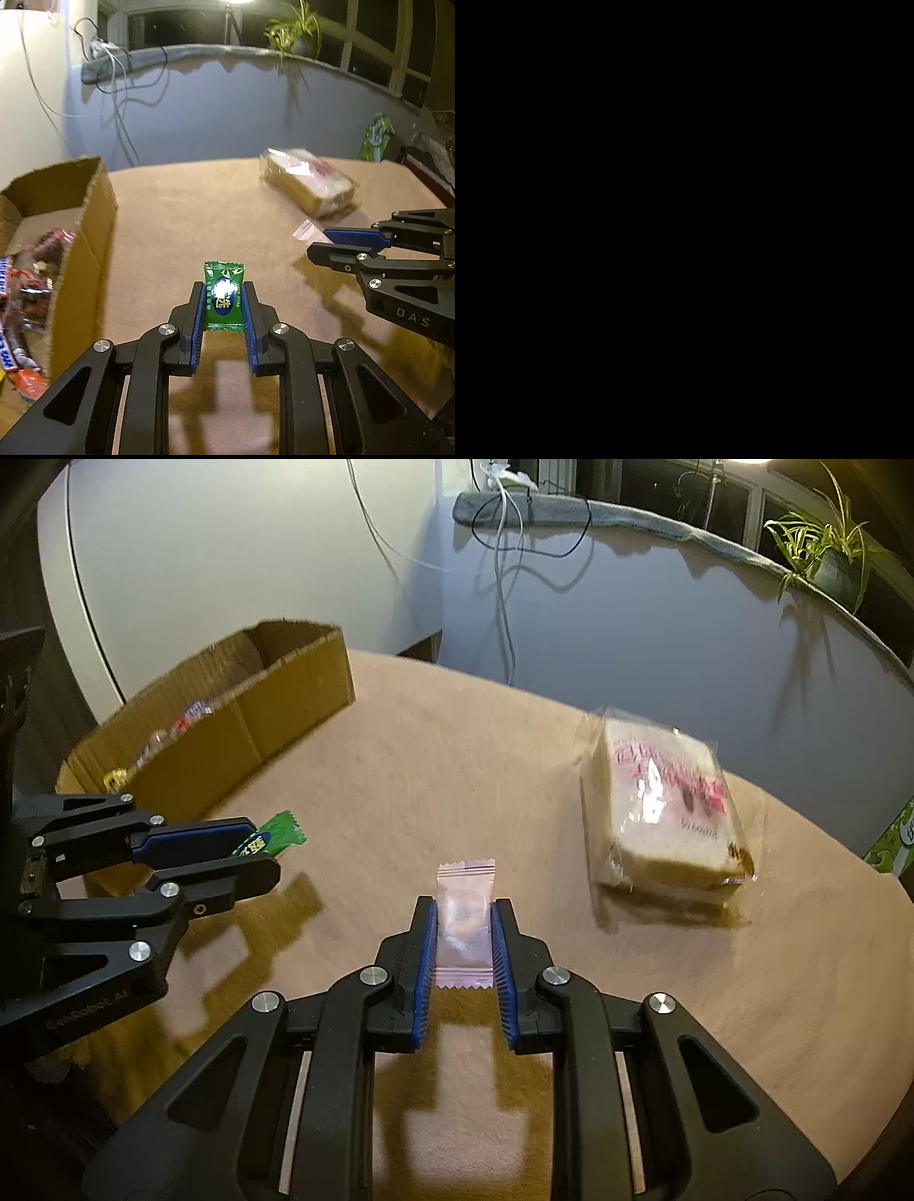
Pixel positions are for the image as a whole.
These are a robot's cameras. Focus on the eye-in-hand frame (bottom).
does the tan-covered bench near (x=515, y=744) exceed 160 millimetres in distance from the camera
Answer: yep
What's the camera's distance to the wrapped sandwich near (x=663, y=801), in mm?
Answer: 152 millimetres from the camera.
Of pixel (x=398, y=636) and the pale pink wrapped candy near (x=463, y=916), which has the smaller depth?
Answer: The pale pink wrapped candy near (x=463, y=916), it seems.
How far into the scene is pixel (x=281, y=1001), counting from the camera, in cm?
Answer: Roughly 6.6 centimetres.
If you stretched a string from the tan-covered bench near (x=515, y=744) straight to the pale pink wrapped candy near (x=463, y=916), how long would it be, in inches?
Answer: I get 5.6 inches.
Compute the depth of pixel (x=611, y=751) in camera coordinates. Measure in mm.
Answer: Depth: 173 millimetres.
